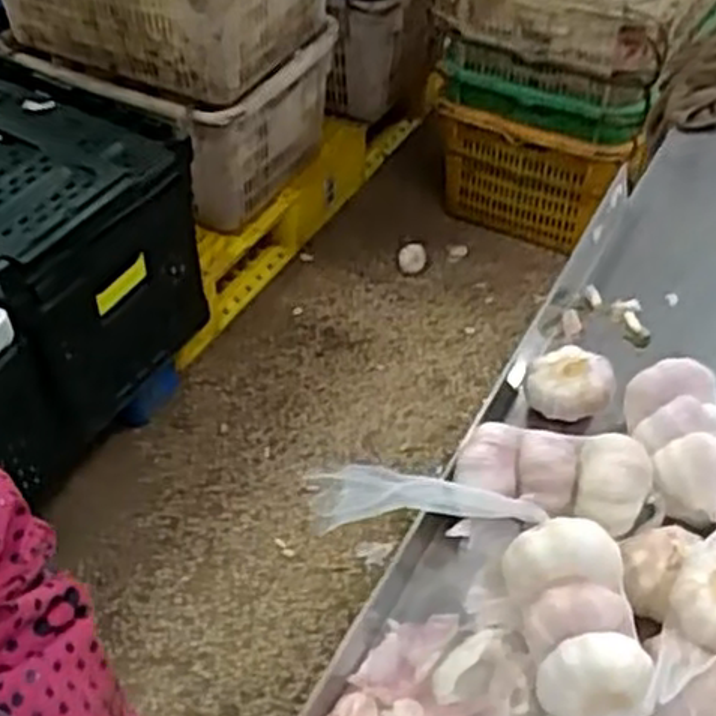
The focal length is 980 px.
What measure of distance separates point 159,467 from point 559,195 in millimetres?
966

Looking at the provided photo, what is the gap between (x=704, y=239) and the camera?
876 mm

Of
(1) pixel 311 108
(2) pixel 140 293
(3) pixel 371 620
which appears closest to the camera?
(3) pixel 371 620

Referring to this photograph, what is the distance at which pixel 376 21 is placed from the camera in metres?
2.027

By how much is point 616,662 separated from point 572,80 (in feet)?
4.985

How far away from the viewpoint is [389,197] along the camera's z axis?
2.245 meters

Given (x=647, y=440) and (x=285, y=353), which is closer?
(x=647, y=440)

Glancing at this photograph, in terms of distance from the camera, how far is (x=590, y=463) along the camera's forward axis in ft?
2.040

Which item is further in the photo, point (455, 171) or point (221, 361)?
point (455, 171)

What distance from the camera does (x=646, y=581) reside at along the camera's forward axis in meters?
0.587

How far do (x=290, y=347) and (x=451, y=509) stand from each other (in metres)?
1.366

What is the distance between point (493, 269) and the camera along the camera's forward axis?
2.106 m

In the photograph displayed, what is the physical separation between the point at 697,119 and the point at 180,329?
0.943 m

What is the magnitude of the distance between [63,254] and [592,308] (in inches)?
32.16

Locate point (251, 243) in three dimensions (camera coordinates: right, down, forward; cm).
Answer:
(-21.9, -23.0, 200.7)

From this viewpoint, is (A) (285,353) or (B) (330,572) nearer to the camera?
(B) (330,572)

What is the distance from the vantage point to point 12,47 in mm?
1907

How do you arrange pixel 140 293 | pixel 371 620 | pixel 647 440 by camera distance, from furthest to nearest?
1. pixel 140 293
2. pixel 647 440
3. pixel 371 620

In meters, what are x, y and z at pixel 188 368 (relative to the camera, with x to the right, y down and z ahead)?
(-0.336, 0.021, 1.917)

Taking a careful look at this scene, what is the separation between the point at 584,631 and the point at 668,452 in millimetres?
154

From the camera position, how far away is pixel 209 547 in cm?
164.8

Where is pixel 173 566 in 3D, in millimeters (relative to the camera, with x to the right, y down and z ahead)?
(-315, 356, 1624)

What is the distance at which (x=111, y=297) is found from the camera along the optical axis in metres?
1.505
